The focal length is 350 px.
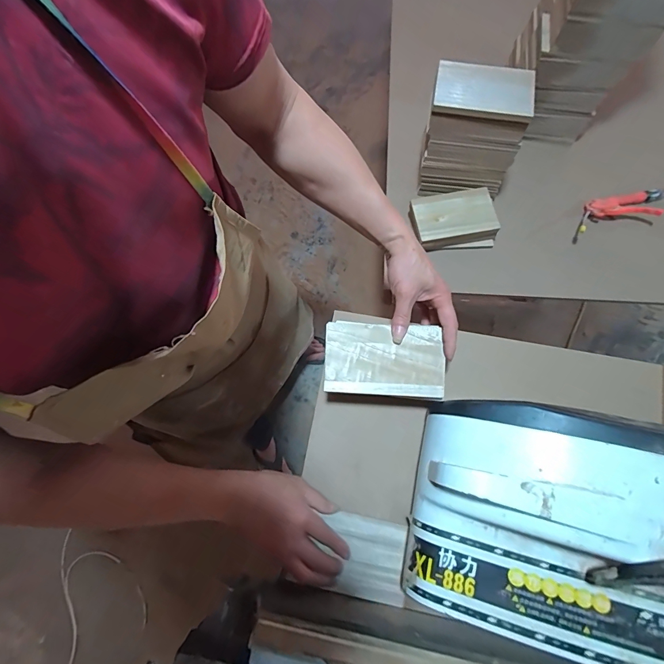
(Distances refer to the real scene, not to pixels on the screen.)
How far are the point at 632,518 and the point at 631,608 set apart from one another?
110 mm

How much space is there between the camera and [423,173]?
2.390ft

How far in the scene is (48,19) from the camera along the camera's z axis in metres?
0.150

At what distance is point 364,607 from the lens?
0.441m

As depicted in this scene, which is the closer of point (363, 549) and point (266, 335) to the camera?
point (363, 549)

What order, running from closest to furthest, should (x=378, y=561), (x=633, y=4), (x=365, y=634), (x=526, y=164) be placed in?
(x=365, y=634) → (x=378, y=561) → (x=633, y=4) → (x=526, y=164)

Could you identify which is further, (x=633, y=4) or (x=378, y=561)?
(x=633, y=4)

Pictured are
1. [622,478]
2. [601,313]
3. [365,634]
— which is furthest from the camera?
[601,313]

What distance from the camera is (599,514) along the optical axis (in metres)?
0.337

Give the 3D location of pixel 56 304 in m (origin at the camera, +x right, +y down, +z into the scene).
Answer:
(-0.168, -0.017, 0.213)

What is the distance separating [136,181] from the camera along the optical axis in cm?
21.7

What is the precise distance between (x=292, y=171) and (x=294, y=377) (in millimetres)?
1027

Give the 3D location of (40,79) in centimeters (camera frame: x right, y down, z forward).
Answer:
(-13.0, -11.2, 15.5)

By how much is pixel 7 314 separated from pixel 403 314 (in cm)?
39.5

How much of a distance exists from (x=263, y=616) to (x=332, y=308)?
1.178 meters

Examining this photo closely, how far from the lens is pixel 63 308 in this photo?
21.8cm

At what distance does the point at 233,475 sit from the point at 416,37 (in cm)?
117.3

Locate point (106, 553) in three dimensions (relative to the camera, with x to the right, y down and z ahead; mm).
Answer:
(-828, 813, 1280)

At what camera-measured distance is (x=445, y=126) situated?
0.613 metres

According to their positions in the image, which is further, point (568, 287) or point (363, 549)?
point (568, 287)

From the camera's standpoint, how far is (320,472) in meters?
0.516

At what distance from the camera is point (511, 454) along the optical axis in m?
0.383

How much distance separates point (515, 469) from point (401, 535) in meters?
0.197
